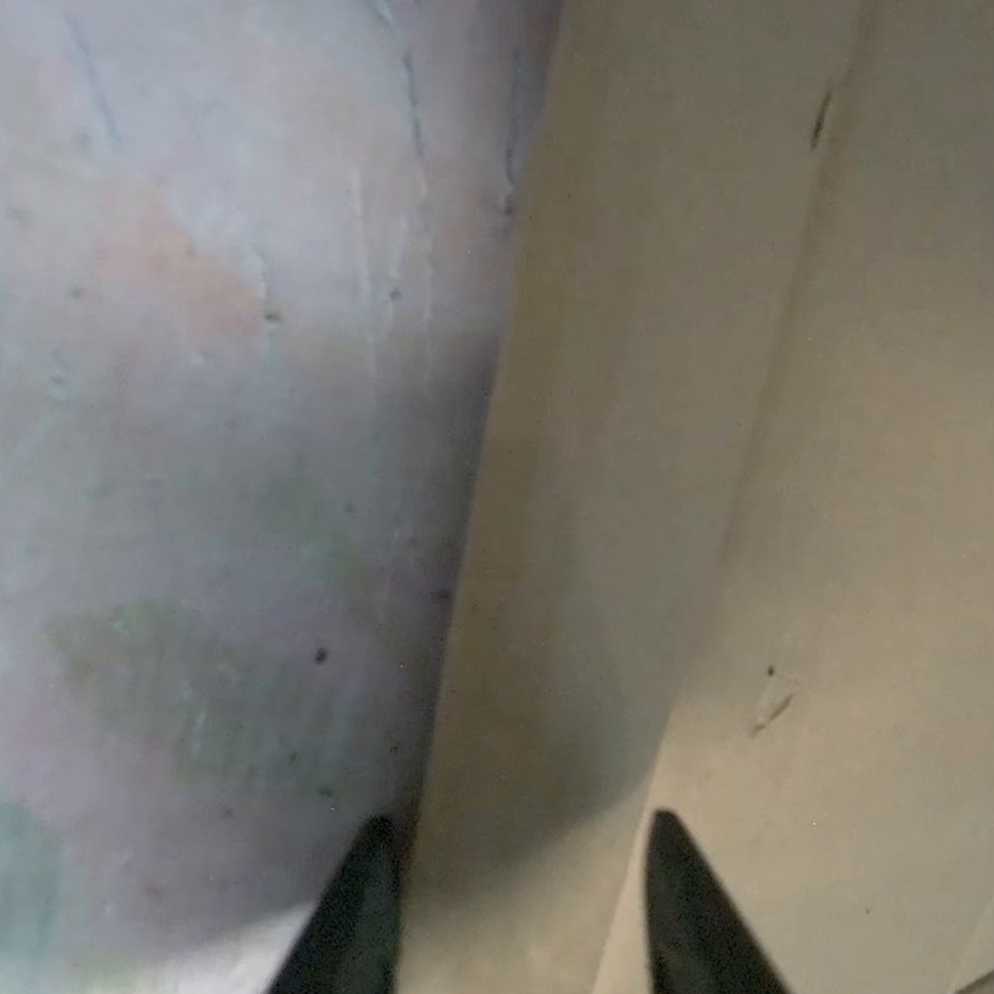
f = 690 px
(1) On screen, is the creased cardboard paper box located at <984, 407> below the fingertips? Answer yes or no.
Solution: No
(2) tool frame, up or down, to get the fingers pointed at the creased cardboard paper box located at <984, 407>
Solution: Up
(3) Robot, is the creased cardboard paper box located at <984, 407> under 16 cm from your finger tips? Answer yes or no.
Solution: Yes
